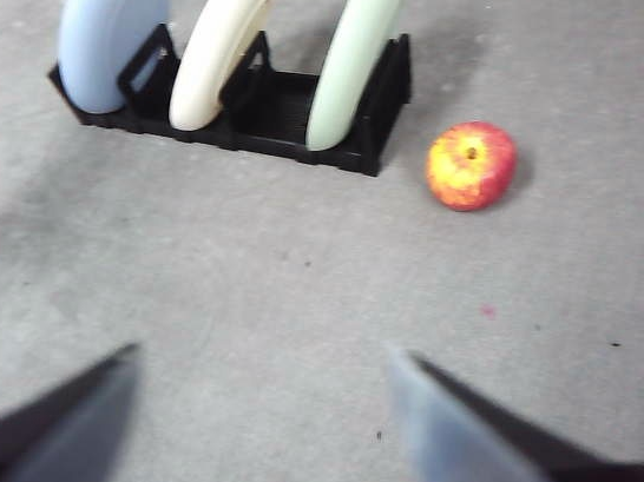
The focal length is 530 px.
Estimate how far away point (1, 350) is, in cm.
52.2
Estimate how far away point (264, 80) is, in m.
0.617
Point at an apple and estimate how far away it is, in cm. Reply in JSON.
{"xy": [472, 157], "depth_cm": 43.9}
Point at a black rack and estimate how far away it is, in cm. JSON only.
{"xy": [262, 119], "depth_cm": 60.2}
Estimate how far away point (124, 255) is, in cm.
55.0
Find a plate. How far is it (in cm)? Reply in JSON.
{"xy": [113, 10], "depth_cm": 52.6}
